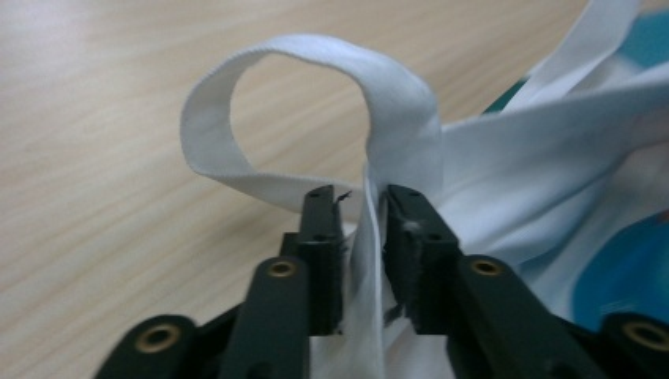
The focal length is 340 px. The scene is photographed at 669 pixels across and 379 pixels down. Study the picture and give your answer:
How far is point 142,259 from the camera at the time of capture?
14.5 centimetres

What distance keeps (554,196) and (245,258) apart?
15.3 centimetres

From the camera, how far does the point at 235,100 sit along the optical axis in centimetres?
20.1

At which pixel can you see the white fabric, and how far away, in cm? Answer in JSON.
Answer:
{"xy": [371, 237], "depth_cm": 9.0}

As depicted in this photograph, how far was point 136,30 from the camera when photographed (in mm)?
229

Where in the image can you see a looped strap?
(395, 95)

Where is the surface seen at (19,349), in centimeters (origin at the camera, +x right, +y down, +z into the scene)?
(-11.4, 5.8, 12.4)

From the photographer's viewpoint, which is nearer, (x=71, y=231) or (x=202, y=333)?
(x=202, y=333)

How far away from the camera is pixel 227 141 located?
0.138 metres

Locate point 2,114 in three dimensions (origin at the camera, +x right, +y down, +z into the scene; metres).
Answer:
(-0.177, -0.040, 0.182)

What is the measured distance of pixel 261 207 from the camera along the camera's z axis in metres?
0.165

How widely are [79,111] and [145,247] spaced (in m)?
0.098

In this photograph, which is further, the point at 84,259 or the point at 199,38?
the point at 199,38

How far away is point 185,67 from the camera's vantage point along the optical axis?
0.213m

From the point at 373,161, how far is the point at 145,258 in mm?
107

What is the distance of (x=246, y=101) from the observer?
0.660ft

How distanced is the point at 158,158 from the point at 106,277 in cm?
6.2

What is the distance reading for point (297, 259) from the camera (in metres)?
0.074

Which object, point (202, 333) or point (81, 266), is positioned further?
point (81, 266)
